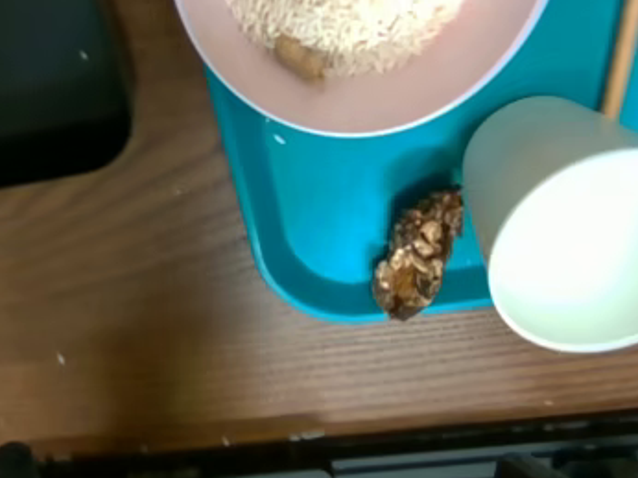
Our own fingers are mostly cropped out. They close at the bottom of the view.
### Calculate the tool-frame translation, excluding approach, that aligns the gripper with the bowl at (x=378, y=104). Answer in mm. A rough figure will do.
Right 41 mm; up 28 mm

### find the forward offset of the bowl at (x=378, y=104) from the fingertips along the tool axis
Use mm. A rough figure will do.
151 mm

